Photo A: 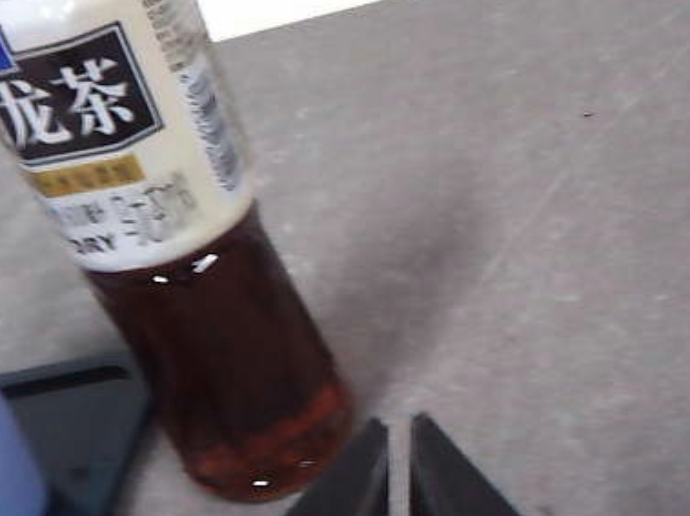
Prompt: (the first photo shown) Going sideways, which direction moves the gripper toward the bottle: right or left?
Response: left

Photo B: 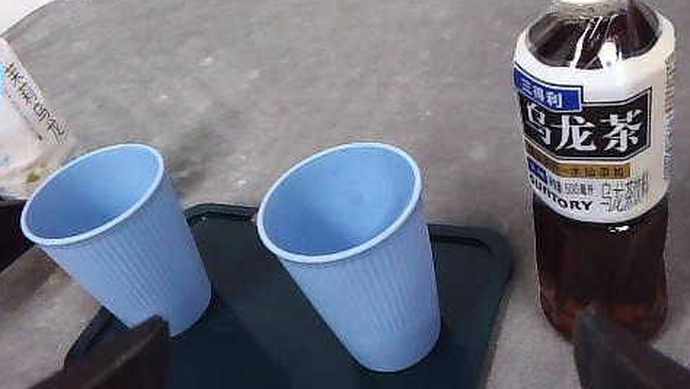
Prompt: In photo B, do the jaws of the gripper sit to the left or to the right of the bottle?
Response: left

